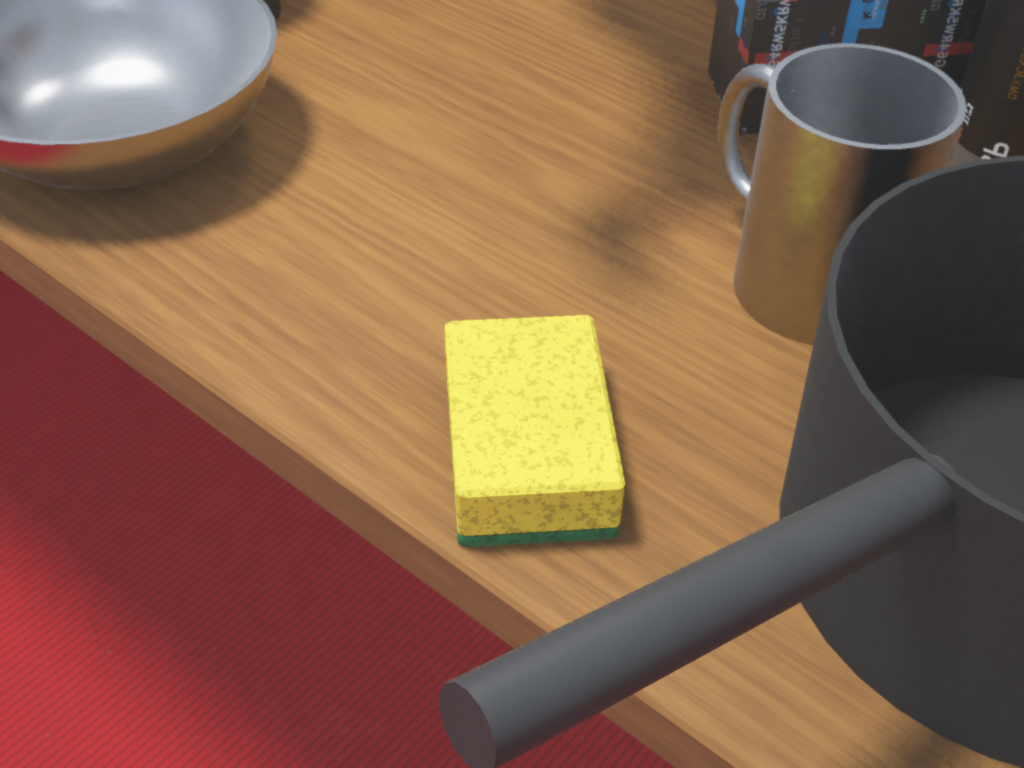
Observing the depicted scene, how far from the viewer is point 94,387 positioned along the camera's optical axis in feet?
4.705

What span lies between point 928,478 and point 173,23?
0.517m

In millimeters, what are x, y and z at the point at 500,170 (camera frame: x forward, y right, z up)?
(666, -6, 112)

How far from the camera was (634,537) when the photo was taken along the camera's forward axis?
494 mm

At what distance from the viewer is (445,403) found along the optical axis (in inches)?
21.44

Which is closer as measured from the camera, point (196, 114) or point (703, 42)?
point (196, 114)

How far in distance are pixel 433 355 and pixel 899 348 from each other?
0.201m

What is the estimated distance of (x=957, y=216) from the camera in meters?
0.492

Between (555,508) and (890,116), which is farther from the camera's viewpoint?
(890,116)

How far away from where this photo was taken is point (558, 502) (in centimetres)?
47.4

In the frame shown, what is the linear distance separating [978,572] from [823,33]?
0.365 meters

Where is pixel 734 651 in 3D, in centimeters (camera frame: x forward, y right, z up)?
(45.8, 8.0, -9.7)

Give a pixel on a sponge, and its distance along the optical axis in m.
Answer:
(531, 432), 0.489 m

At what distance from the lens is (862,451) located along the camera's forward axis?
399 millimetres

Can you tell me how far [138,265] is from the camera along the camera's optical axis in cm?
60.7

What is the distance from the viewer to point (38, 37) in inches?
27.42

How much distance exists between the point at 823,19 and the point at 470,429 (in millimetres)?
313

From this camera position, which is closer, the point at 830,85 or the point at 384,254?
the point at 830,85
